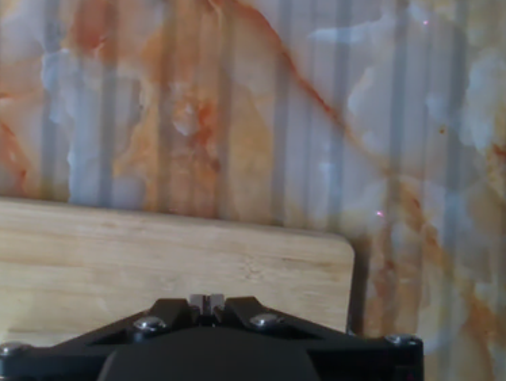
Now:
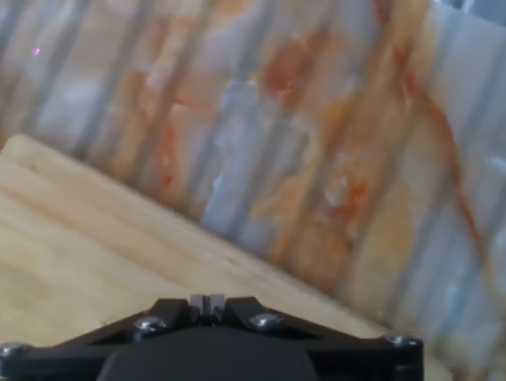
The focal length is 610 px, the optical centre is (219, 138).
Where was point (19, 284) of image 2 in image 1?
out of view
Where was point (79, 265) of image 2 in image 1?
out of view
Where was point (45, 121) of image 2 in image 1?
out of view
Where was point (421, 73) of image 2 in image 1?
out of view
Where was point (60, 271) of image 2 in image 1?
out of view
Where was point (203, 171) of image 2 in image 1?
[53, 151]
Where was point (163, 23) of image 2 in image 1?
out of view
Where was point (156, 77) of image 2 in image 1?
out of view
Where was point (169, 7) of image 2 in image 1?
out of view
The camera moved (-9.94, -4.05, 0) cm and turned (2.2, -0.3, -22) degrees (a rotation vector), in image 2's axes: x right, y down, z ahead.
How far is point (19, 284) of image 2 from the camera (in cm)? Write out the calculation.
In image 1: out of view, so can't triangulate
Depth ≈ 40.4 cm
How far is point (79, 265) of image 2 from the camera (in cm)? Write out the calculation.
In image 1: out of view, so can't triangulate
Depth ≈ 40.4 cm
